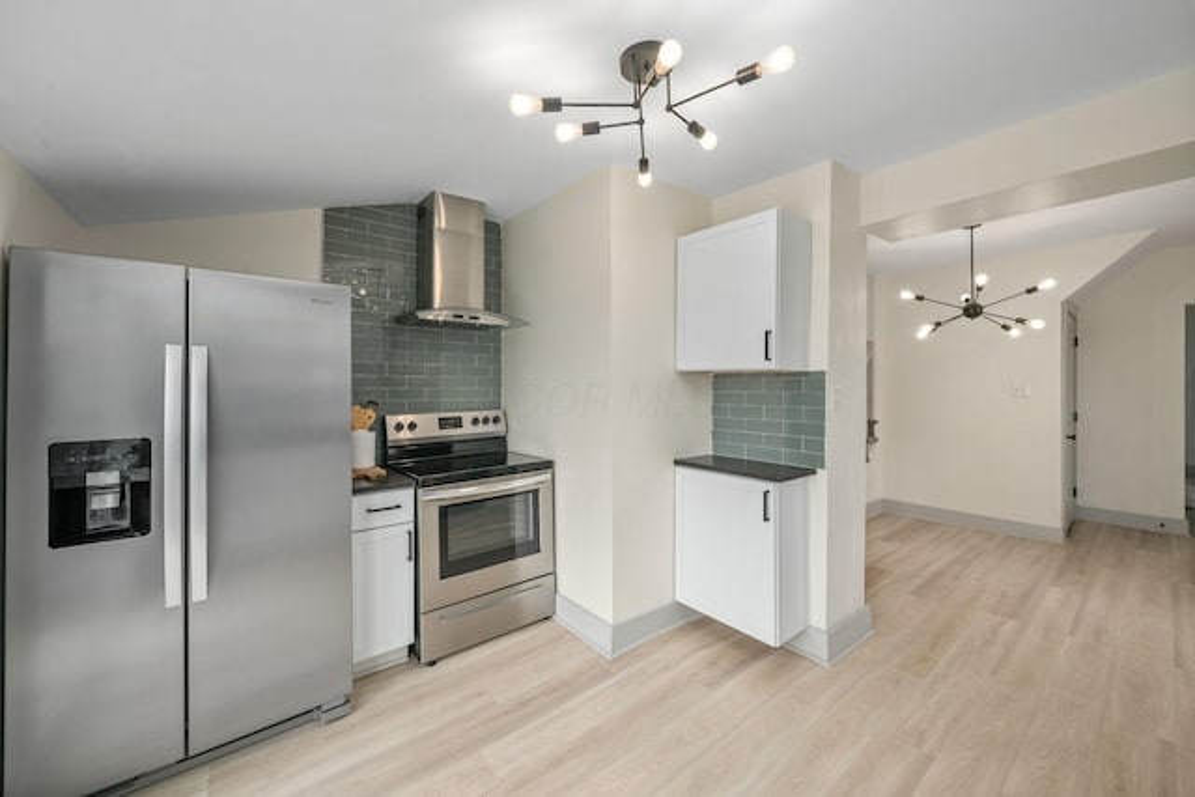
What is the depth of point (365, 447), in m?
2.49
